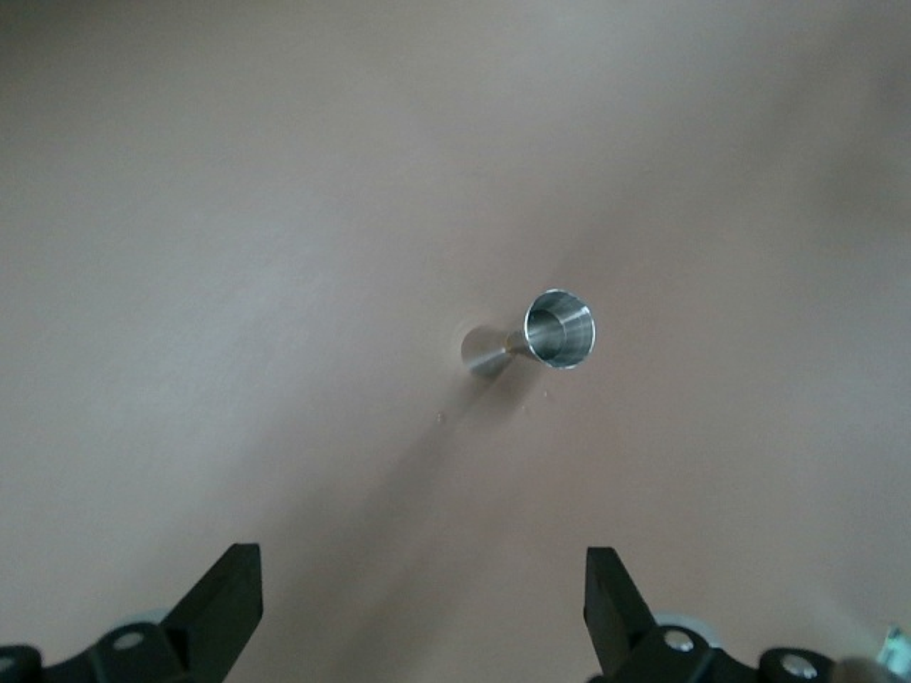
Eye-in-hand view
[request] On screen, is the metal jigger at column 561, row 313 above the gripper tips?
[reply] yes
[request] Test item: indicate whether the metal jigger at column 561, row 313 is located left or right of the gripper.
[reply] right
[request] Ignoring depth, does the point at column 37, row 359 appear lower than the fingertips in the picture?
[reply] no
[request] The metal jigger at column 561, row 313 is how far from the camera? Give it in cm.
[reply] 35.2 cm
